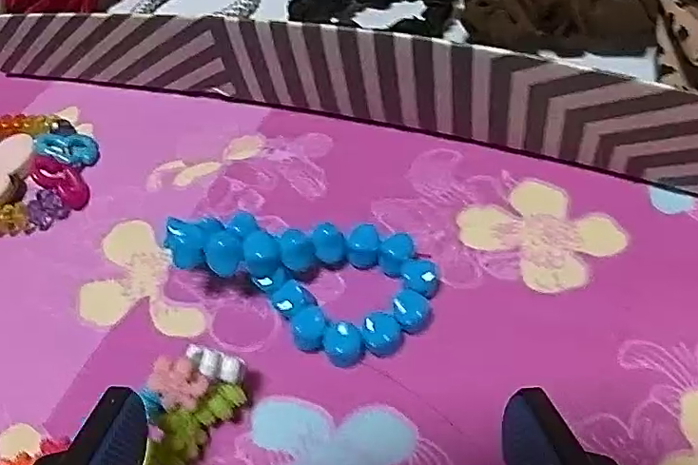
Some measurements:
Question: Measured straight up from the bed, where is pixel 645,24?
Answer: 16 millimeters.

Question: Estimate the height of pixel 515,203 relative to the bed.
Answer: 0 millimeters.

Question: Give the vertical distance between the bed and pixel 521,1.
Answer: 23 millimeters.

